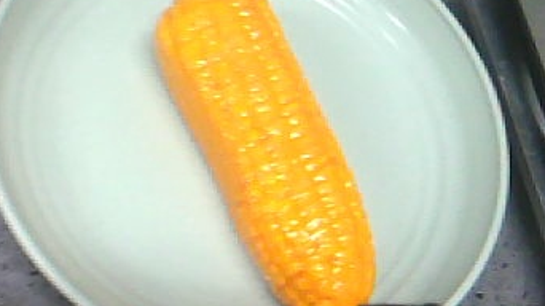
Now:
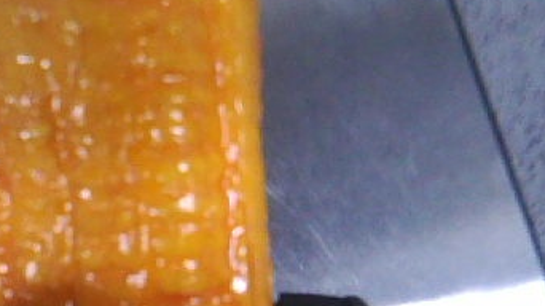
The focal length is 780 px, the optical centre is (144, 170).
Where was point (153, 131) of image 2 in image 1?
out of view
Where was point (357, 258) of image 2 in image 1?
out of view
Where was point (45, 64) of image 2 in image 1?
out of view
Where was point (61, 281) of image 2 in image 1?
out of view
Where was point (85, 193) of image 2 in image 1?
out of view
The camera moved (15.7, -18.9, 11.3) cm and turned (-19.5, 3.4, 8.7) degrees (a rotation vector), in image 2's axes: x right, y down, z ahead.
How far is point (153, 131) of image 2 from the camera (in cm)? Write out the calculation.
In image 1: out of view, so can't triangulate
Depth ≈ 9.0 cm
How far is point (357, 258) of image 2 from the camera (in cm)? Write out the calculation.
In image 1: out of view, so can't triangulate
Depth ≈ 17.7 cm
